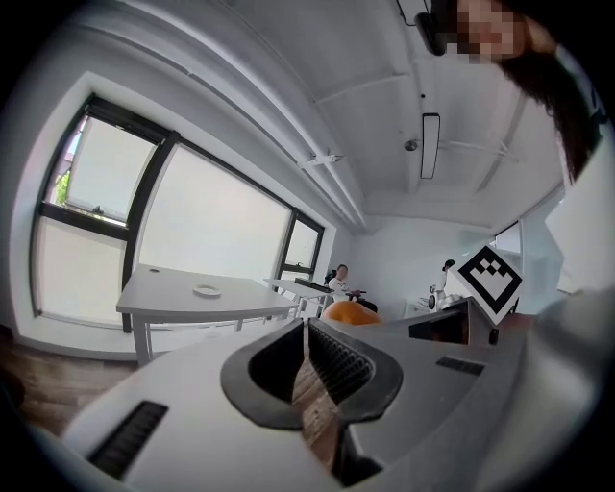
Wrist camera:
the depth at point (243, 293)? (in meters)
=> ~0.83 meters
For this image, is the camera closer to point (218, 256) or not, when compared with the potato @ (347, 312)?
=> no
Depth to point (382, 291), please. (in meters)
=> ~2.83 meters
